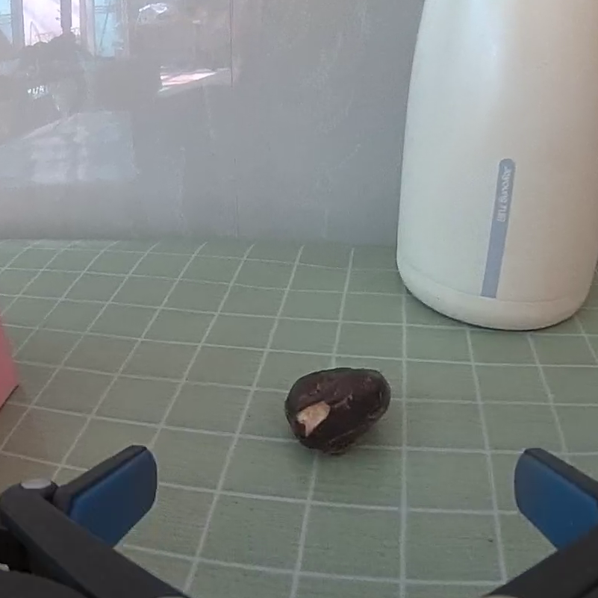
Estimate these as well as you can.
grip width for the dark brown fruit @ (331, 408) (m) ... 0.039
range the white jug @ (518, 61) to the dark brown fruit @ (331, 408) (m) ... 0.181
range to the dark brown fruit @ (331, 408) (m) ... 0.205
